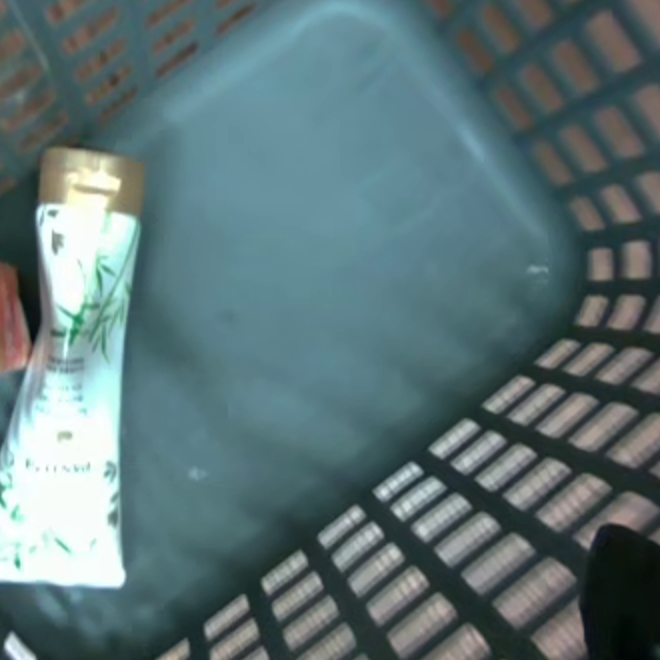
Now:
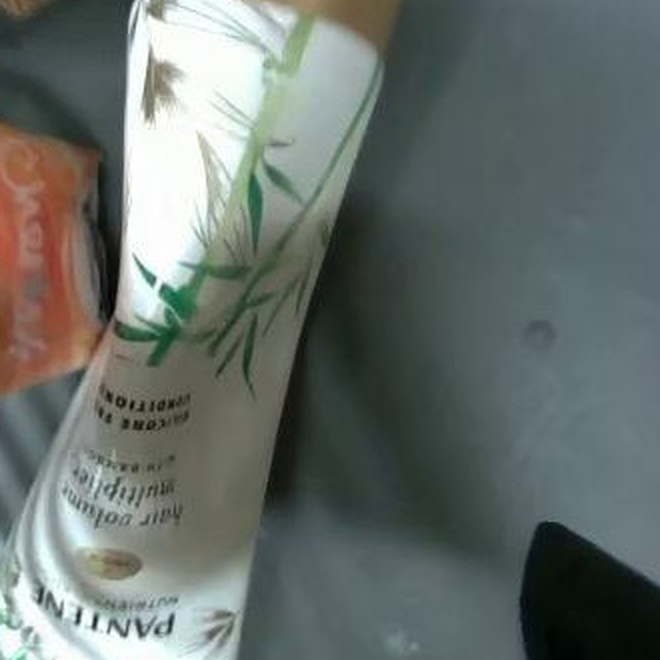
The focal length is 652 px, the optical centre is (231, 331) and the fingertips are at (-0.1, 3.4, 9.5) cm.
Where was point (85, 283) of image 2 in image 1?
[23, 324]
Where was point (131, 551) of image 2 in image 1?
[68, 430]
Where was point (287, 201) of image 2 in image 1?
[111, 277]
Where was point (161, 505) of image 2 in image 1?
[78, 406]
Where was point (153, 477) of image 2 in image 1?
[74, 393]
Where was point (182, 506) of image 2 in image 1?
[87, 407]
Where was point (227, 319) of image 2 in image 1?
[93, 326]
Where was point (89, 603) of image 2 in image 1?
[52, 459]
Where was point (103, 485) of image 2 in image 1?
[53, 399]
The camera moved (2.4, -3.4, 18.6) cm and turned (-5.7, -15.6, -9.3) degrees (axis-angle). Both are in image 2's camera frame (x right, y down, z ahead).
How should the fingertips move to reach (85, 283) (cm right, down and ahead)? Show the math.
In image 1: (23, 324)
Lens distortion: small
With the camera's turn undone = (23, 324) rotated by (5.7, 15.6, 9.3) degrees = (215, 242)
Parallax in x = 215 - 85 = 130 px
Pixels from centre = 215 - 231 = -16 px
Depth = (focal length · move right - pixels from centre · move ahead) / parallax = (652 · 2.4 - (-16) · 18.6) / 130 = (1564.8 - (-297.6)) / 130 = 1862.4 / 130 = 14.3 cm
Right of the camera = (x - centre x) · depth / focal length = (85 - 231) · 14.3 / 652 = -3.2 cm
Down from the camera = (y - centre y) · depth / focal length = (283 - 331) · 14.3 / 652 = -1.1 cm
From the fingertips = (right, down, depth) - fingertips = (-3.2, -1.1, 14.3) - (-0.1, 3.4, 9.5) = (-3.1, -4.5, 4.8) cm
Between the fingers? no
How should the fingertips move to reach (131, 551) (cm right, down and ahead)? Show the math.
In image 1: (68, 430)
Lens distortion: small
With the camera's turn undone = (68, 430) rotated by (5.7, 15.6, 9.3) degrees = (241, 350)
Parallax in y = 350 - 551 = -201 px
Pixels from centre = 350 - 331 = 19 px
Depth = (focal length · move down - pixels from centre · move ahead) / parallax = (652 · (-3.4) - 19 · 18.6) / (-201) = (-2216.8 - 353.4) / (-201) = -2570.2 / (-201) = 12.8 cm
Right of the camera = (x - centre x) · depth / focal length = (131 - 231) · 12.8 / 652 = -2.0 cm
Down from the camera = (y - centre y) · depth / focal length = (551 - 331) · 12.8 / 652 = 4.3 cm
From the fingertips = (right, down, depth) - fingertips = (-2.0, 4.3, 12.8) - (-0.1, 3.4, 9.5) = (-1.9, 0.9, 3.3) cm
Between the fingers? no
